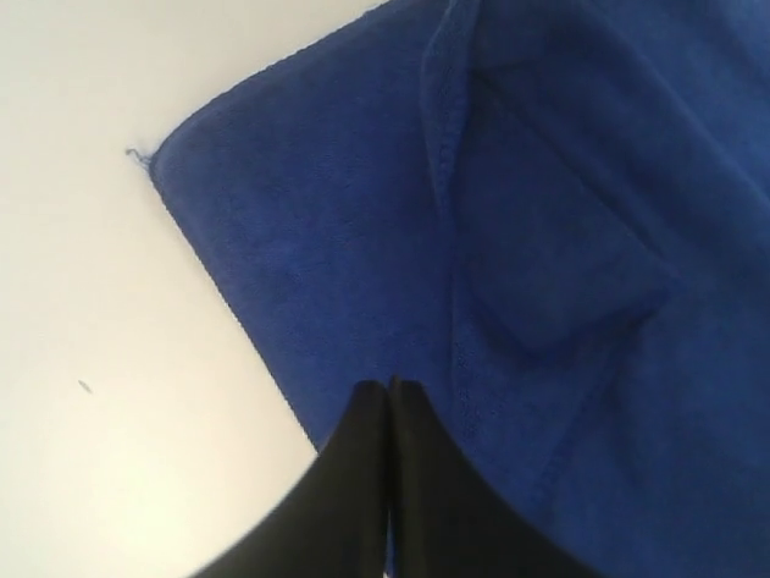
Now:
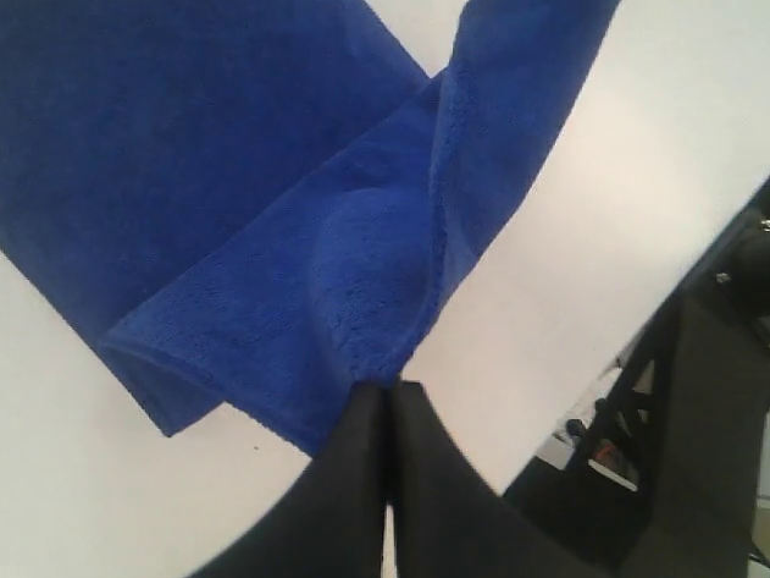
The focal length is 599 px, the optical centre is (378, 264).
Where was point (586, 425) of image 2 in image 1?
out of view
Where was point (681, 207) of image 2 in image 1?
out of view
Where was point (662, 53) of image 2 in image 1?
out of view
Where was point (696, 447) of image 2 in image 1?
out of view
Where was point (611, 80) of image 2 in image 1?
out of view
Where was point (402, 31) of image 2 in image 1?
out of view
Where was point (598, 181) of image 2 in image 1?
out of view
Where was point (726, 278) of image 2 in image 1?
out of view
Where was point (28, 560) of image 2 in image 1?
out of view
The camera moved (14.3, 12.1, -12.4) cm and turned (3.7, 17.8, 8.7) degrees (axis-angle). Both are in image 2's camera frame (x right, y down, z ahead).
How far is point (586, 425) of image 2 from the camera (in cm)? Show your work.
In image 1: out of view, so can't triangulate
Depth by eye ~ 60.2 cm
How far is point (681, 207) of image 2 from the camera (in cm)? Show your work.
In image 1: out of view, so can't triangulate
Depth by eye ~ 49.7 cm
